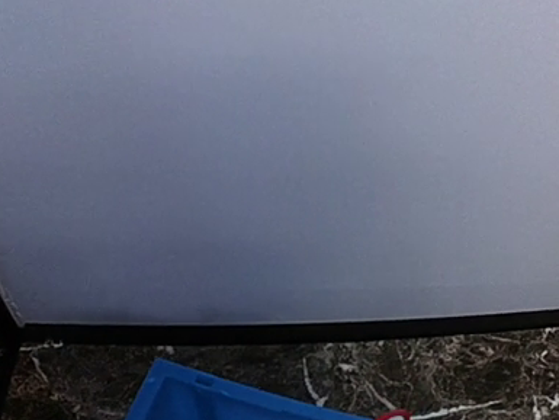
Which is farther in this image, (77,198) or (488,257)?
(488,257)

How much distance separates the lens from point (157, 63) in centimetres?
31.2

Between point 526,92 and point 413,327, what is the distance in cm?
26.1

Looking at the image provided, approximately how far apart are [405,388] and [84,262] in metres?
0.309

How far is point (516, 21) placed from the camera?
295mm

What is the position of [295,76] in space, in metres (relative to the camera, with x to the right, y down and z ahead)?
(0.010, -0.089, 0.323)

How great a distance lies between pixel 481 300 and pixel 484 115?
0.729 ft

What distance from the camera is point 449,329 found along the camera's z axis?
1.569 feet

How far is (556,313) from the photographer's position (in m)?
0.492

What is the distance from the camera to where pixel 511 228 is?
419 mm

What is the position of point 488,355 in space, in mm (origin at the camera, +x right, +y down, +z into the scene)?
(202, 140, 438)

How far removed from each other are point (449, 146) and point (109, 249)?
0.960 ft

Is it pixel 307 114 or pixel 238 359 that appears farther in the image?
pixel 238 359

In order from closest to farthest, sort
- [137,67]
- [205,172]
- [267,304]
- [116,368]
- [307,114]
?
1. [137,67]
2. [307,114]
3. [205,172]
4. [116,368]
5. [267,304]

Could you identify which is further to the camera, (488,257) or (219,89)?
(488,257)

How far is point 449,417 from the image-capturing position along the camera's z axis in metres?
0.389

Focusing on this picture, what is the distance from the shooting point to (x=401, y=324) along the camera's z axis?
0.485 meters

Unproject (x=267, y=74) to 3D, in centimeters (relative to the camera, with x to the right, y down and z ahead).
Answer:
(-0.8, -8.9, 32.2)

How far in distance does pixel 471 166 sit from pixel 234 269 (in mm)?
220

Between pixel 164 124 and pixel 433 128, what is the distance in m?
0.193

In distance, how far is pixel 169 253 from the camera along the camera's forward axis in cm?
42.3

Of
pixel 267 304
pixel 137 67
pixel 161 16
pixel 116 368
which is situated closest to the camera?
pixel 161 16

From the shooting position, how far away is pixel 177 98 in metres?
0.330
